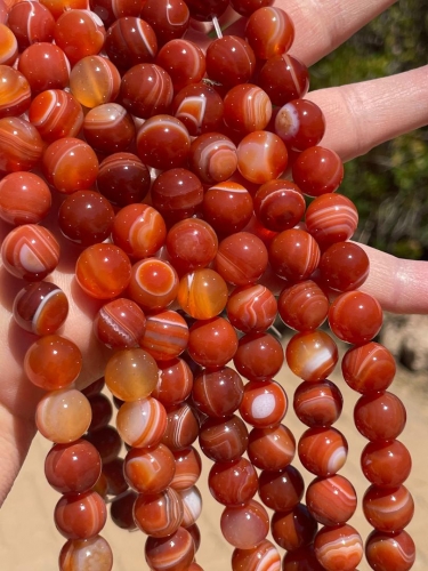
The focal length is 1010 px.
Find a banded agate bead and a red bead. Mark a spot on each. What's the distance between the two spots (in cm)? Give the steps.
Banded agate bead: at (53, 362), depth: about 24.1 cm
Red bead: at (103, 271), depth: about 24.4 cm
Offset in the image plane: about 2.5 cm
Depth offset = 24.4 - 24.1 = 0.3 cm
Total distance = sqrt(offset in the image plane^2 + depth offset^2) = sqrt(2.5^2 + 0.3^2) = 2.5 cm
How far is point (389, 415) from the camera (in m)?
0.253
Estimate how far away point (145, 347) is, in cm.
25.0
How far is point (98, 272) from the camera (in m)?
0.244
